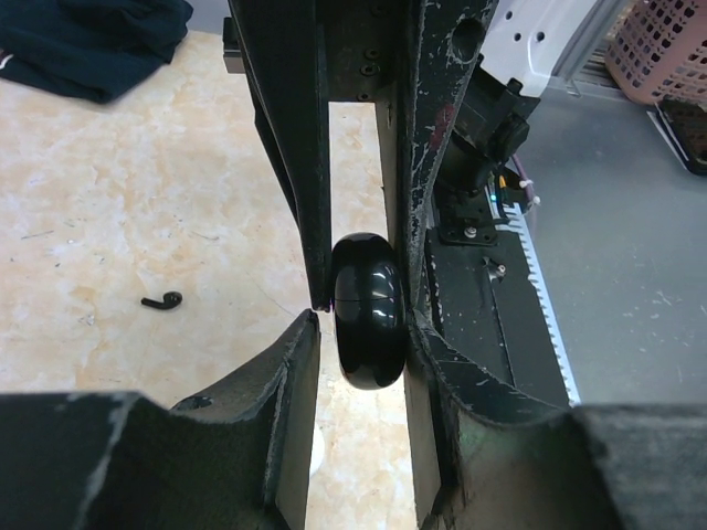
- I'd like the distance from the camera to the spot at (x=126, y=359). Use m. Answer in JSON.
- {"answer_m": 0.338}
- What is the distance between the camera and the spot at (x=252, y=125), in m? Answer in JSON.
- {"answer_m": 0.515}
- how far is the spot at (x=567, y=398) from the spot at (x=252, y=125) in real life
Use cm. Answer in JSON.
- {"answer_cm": 44.9}
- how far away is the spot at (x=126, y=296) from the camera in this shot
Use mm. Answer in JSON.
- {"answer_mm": 366}
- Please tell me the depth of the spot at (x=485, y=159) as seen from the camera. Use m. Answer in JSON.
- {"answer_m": 0.464}
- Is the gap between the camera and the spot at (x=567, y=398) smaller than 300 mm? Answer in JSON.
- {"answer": false}
